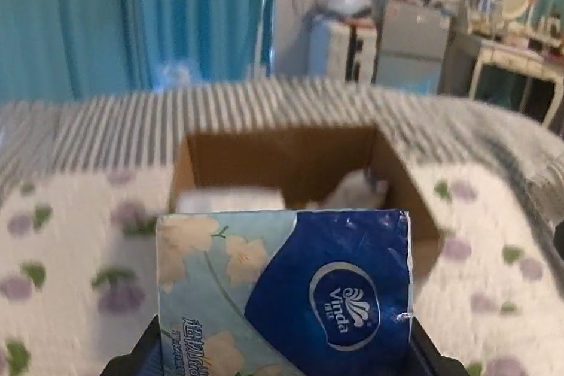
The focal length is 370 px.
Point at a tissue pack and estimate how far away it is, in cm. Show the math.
Location: (272, 301)
Edge pixels: (159, 304), (412, 297)
Apparent size = sqrt((412 - 159)^2 + (304 - 297)^2) = 253 px
Actual size: about 7.0 cm
Distance = focal length * actual size / apparent size = 370 * 7.0 / 253 = 10.2 cm
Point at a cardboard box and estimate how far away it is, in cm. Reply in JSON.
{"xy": [295, 160], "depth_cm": 41.4}
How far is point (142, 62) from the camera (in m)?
2.020
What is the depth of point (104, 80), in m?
1.690
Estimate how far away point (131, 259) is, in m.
0.381
